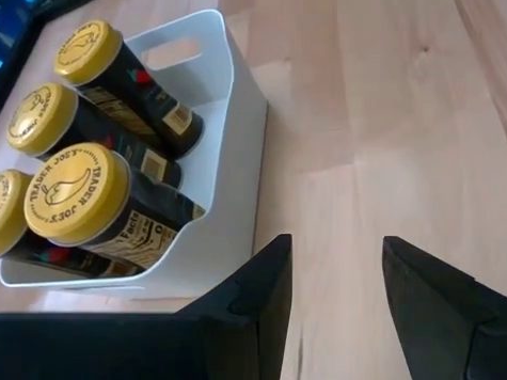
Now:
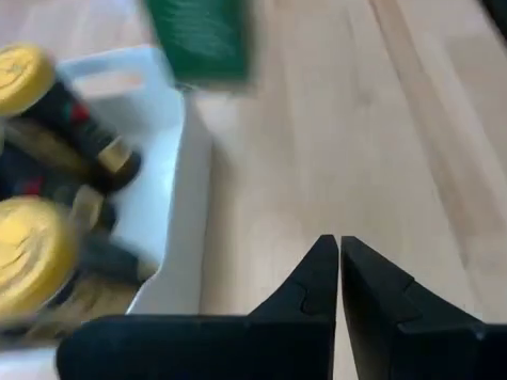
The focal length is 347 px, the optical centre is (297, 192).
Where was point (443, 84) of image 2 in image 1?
out of view
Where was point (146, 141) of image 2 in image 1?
[207, 110]
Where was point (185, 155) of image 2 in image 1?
[234, 112]
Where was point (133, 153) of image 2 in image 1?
[195, 120]
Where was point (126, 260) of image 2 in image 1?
[178, 208]
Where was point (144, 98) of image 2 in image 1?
[202, 66]
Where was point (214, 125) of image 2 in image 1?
[268, 90]
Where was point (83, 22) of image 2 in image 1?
[159, 13]
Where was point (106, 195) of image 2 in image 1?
[171, 160]
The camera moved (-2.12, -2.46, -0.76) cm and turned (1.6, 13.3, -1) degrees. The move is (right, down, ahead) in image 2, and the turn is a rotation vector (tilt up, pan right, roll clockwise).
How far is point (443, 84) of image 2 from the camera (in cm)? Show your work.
In image 1: out of view, so can't triangulate
Estimated depth ≈ 28.0 cm
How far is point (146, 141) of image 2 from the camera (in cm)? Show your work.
In image 1: (207, 110)
Lens distortion: small
With the camera's turn undone = (207, 110) rotated by (-1.6, -13.3, 1) degrees = (116, 111)
Parallax in x = 116 − 146 = -30 px
Pixels from centre = 116 − 297 = -181 px
Depth = (focal length × move right − pixels from centre × move ahead) ÷ parallax = (347 × (-2.12) − (-181) × (-0.76)) ÷ (-30) = (-735.64 − 137.56) ÷ (-30) = -873.2 ÷ (-30) = 29.1 cm
